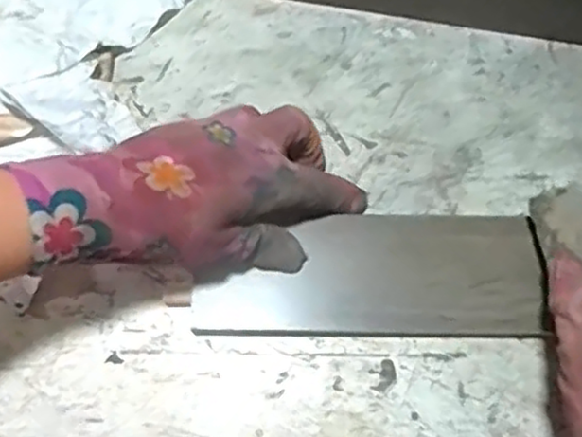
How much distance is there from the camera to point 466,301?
15.51 inches

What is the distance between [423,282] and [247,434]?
127 millimetres

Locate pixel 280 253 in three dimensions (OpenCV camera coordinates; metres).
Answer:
(-0.006, 0.019, 0.379)

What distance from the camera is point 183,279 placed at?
409 mm

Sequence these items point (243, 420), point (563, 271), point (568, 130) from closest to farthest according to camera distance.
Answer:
point (563, 271) → point (243, 420) → point (568, 130)

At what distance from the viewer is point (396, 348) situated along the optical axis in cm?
39.8

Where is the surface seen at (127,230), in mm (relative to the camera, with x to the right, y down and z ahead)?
(-73, 5, 314)

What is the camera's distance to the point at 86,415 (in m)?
0.387

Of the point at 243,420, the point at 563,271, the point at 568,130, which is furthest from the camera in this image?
the point at 568,130

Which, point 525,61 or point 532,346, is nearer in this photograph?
point 532,346

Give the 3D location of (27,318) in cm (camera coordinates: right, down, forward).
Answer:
(-14.9, 5.6, 39.9)

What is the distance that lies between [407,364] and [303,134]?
14.0 centimetres

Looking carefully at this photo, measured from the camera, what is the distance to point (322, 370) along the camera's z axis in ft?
1.292

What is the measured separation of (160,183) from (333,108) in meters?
0.151

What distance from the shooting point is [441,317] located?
15.57 inches

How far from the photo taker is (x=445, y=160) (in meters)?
0.427

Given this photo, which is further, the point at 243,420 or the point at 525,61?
the point at 525,61

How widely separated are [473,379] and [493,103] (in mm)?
168

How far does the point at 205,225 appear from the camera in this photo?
1.103 ft

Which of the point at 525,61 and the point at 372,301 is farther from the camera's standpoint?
the point at 525,61

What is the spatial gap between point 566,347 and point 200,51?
276 millimetres

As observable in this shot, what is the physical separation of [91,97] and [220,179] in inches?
4.14

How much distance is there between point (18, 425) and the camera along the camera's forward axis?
15.16 inches
